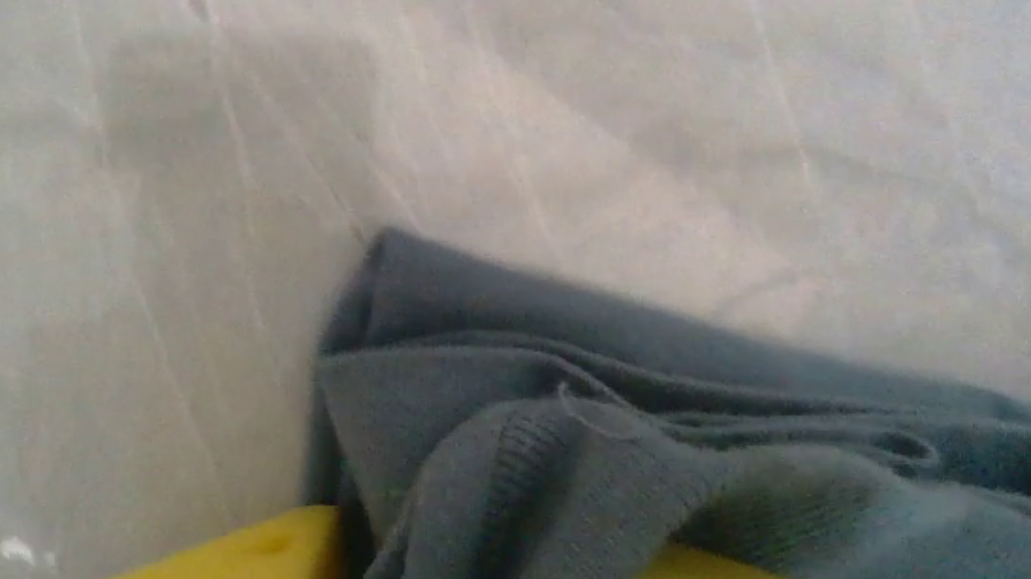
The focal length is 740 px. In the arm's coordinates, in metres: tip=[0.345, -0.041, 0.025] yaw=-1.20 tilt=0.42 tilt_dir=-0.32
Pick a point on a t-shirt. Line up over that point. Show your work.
T-shirt: pixel (589, 435)
Going straight down, the gripper lands at: (433, 546)
Offset right in the picture ≈ 0.010 m
Offset up in the picture ≈ 0.022 m
Picture right, in the arm's axes = (cos(yaw), sin(yaw)) = (cos(-1.20), sin(-1.20)) = (0.362, -0.932)
Picture up, in the arm's axes = (-sin(yaw), cos(yaw)) = (0.932, 0.362)
Move = offset right · picture right + offset up · picture up = 0.010 · (0.362, -0.932) + 0.022 · (0.932, 0.362) = (0.024, -0.001) m
Goal = tip + move = (0.345, -0.041) + (0.024, -0.001) = (0.369, -0.042) m
Length of the move = √(0.024² + (-0.001)²) = 0.024 m
Lined up before the move (within 0.02 m)? 0.024 ≥ 0.02, so no
